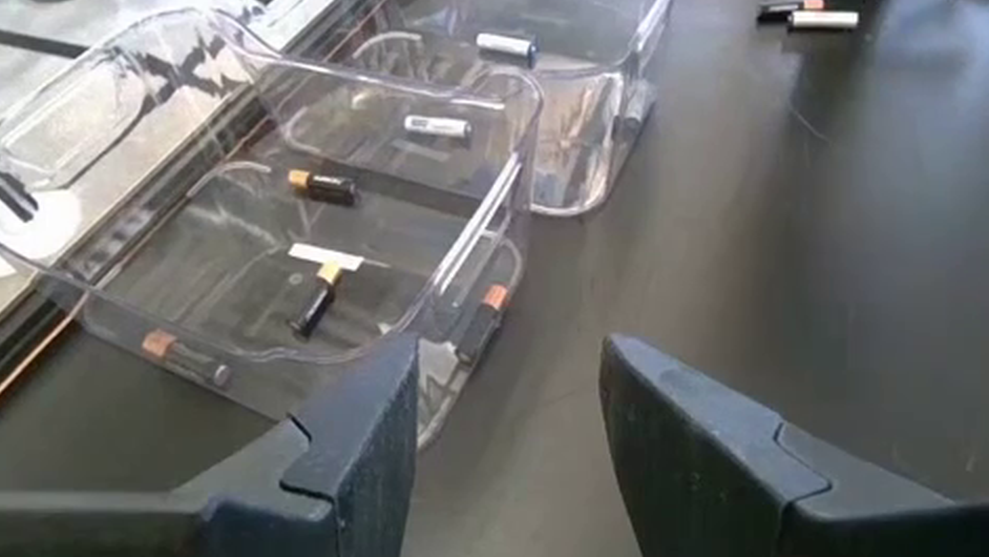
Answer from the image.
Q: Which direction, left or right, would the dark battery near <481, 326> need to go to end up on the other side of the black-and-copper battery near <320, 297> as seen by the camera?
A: Left
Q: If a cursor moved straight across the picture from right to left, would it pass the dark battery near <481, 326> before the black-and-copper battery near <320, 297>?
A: Yes
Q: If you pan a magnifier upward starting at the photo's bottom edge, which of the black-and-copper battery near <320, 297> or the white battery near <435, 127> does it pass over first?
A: The black-and-copper battery
